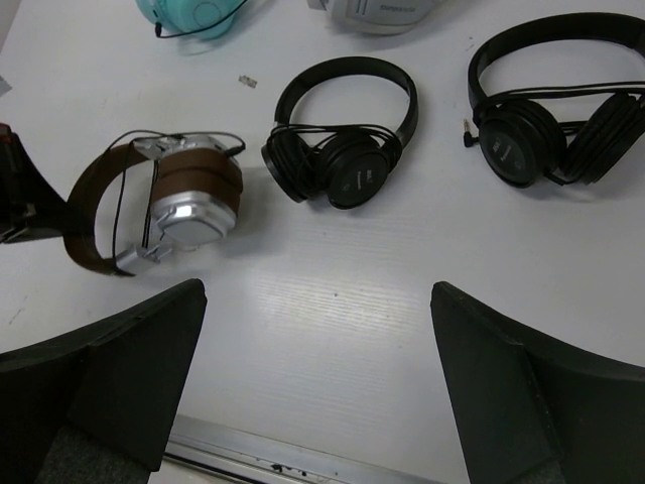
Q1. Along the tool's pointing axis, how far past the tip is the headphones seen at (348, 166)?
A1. 0.180 m

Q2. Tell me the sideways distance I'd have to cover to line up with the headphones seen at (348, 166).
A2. right by 0.019 m

